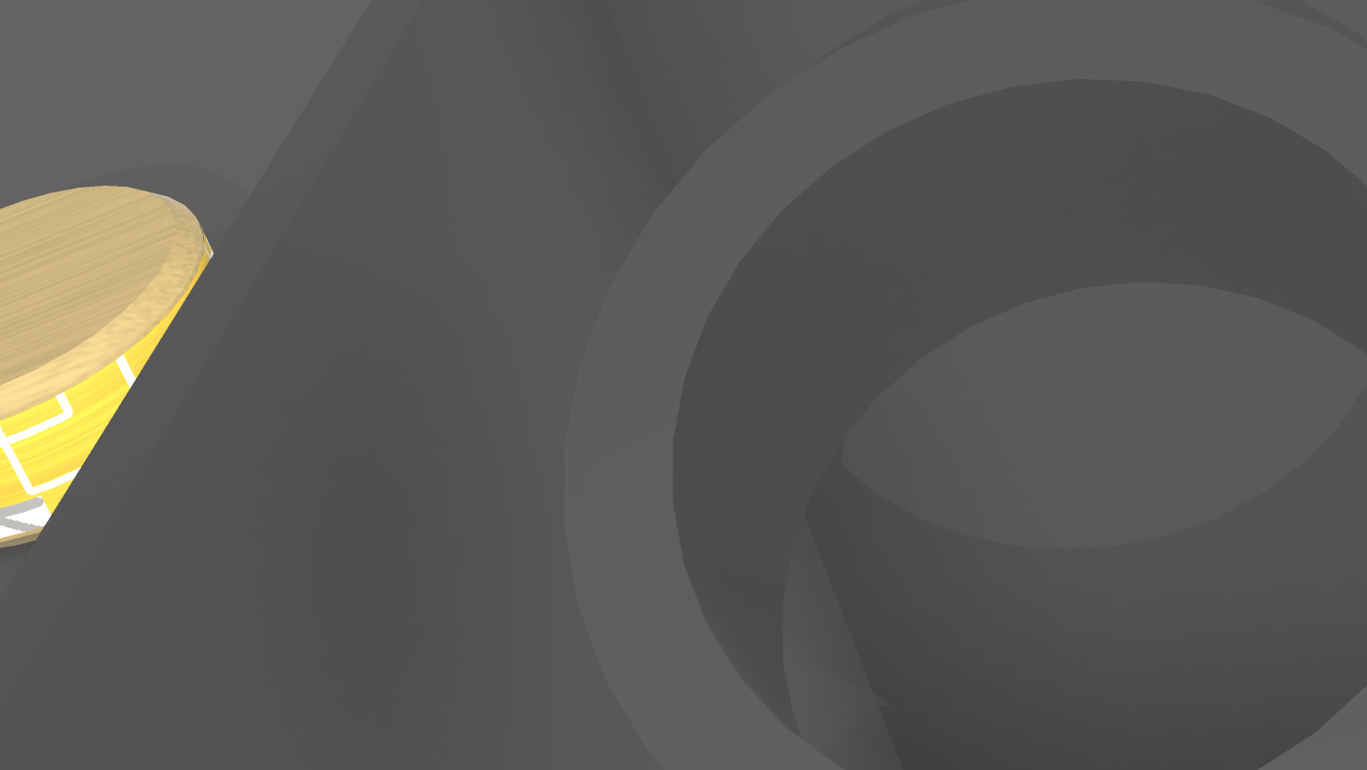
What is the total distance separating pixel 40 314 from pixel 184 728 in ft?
1.16

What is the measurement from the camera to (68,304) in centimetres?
67.2

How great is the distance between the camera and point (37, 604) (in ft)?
1.03

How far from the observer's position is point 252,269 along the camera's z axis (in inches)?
14.01

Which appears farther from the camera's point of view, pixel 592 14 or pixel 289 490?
pixel 592 14

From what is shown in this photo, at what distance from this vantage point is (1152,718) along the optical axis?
1.637 ft

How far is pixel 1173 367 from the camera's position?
1.511 ft

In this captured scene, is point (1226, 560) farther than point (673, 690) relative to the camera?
Yes

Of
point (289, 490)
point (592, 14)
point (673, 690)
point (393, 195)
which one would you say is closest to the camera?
point (673, 690)

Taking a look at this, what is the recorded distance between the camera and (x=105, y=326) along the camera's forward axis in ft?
2.16

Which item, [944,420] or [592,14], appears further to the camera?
[944,420]

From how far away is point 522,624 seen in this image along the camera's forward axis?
15.84 inches

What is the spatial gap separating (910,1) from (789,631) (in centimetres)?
9.6

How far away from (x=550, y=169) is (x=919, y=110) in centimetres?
9.3

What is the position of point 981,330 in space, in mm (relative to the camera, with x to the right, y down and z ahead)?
(41, -7, 465)

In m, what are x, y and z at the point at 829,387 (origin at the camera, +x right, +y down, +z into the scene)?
(0.016, 0.000, 0.371)

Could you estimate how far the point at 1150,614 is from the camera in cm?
48.7

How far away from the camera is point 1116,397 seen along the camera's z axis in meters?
0.47

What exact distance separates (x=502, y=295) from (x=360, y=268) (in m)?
0.04

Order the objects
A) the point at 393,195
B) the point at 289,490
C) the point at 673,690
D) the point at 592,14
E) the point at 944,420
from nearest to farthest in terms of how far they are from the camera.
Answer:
the point at 673,690, the point at 289,490, the point at 393,195, the point at 592,14, the point at 944,420

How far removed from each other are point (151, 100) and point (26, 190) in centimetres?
4.0

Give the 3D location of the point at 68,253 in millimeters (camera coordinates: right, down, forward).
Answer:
(-124, -27, 691)

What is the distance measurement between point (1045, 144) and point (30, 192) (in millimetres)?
496
